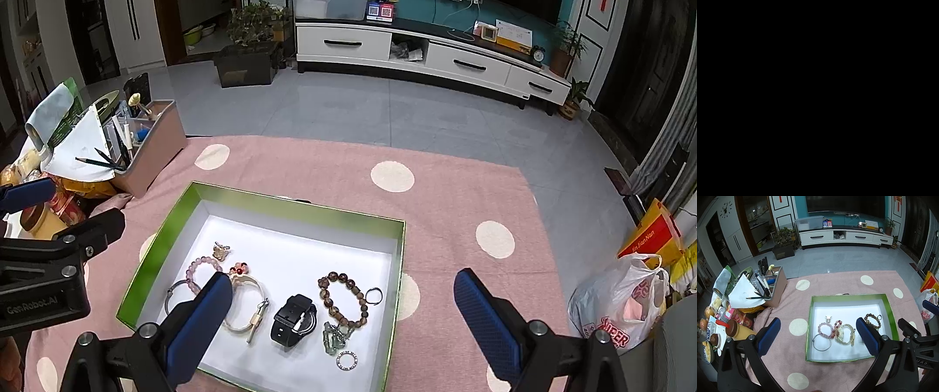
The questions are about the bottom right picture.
<question>Say the depth of the surface at (772, 350). Tell me briefly.</question>
<answer>Depth: 0.259m.</answer>
<question>How far into the scene is the green-rimmed white box located at (892, 316), counting from the camera? Tell me briefly.</question>
<answer>About 0.226m from the camera.</answer>
<question>From the green-rimmed white box located at (892, 316), how far is the surface at (870, 231)? Tell me briefly.</question>
<answer>1.848m</answer>
<question>Tell me the distance between the camera and the brown organizer located at (775, 288). Tell me briefly.</question>
<answer>0.361m or so.</answer>
<question>What is the distance between the camera and the surface at (893, 330)? Tell me briefly.</question>
<answer>Somewhere near 0.207m.</answer>
<question>How far from the camera would you say the surface at (831, 330) is? Tell me briefly.</question>
<answer>Around 0.296m.</answer>
